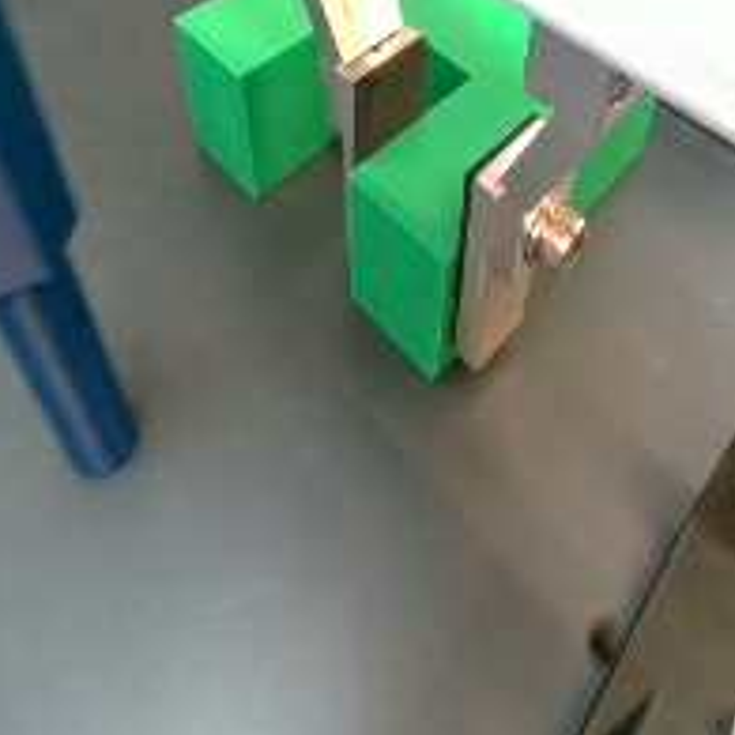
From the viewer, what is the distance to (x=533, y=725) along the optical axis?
10.6 centimetres

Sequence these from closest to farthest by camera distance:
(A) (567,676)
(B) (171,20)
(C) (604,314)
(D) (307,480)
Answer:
(A) (567,676) < (D) (307,480) < (C) (604,314) < (B) (171,20)

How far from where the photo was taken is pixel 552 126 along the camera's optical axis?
0.328ft

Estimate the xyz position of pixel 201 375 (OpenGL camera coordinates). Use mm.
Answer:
(-40, -1, -144)

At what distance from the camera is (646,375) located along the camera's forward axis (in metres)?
0.145

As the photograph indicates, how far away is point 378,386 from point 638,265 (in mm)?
80

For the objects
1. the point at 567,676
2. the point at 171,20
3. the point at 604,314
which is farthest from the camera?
the point at 171,20

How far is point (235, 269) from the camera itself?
0.161 metres

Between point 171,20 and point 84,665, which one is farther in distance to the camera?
point 171,20

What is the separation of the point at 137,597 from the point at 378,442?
0.182ft

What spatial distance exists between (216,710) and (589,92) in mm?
102

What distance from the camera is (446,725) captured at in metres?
0.106

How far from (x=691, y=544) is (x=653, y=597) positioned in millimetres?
13

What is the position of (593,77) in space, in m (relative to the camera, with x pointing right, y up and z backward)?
(0.035, 0.033, -0.090)

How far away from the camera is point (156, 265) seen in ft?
0.529

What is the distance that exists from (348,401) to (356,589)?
0.116 feet

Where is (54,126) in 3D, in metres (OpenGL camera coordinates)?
(-0.098, 0.057, -0.190)

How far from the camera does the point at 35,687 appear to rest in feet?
0.358

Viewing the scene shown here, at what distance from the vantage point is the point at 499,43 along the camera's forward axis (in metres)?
0.174

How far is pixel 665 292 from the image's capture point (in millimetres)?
158

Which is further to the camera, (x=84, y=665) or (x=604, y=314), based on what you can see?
(x=604, y=314)

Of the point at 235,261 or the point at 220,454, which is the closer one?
the point at 220,454

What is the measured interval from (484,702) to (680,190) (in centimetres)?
13.6
